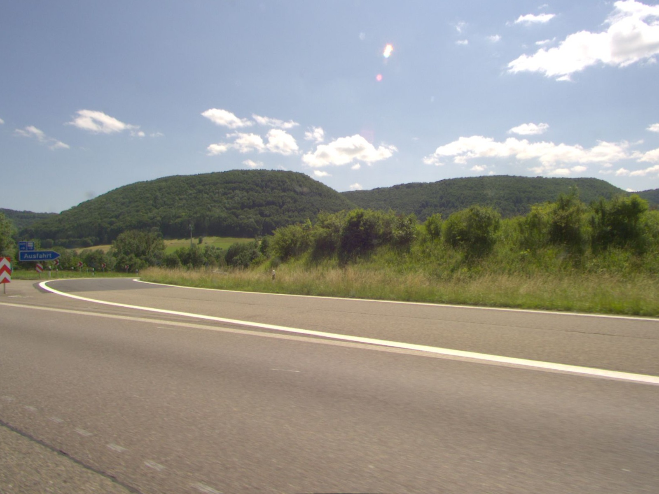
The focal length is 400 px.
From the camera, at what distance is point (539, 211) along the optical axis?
25.2 m

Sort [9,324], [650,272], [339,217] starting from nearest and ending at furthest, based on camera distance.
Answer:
1. [9,324]
2. [650,272]
3. [339,217]

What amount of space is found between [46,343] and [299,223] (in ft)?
108

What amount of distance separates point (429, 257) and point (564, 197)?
9162 mm

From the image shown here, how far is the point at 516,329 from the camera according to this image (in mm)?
8327

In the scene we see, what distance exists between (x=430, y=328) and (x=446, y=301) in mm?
5155

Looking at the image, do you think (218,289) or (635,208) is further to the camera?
(635,208)

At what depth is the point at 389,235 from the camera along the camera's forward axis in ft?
102

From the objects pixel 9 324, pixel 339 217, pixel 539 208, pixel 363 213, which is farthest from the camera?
pixel 339 217

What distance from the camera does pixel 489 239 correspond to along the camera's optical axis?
27.3 meters

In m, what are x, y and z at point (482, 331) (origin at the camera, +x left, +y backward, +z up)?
(-3.13, -8.17, -1.66)

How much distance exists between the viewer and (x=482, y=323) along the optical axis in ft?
30.6

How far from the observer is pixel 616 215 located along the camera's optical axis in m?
23.4

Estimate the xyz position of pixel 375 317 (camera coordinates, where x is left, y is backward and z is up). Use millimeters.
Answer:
(-1185, -10376, -1745)

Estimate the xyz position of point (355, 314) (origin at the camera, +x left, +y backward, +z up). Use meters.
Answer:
(-0.71, -10.92, -1.77)

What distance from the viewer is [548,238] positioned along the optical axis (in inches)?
980

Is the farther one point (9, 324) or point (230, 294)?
point (230, 294)

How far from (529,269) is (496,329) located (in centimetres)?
1652

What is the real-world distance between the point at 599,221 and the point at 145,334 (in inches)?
1057

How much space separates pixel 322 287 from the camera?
56.1ft

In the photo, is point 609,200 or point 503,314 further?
point 609,200

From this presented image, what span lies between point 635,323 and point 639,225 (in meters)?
18.1

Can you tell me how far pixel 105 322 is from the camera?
9.81m
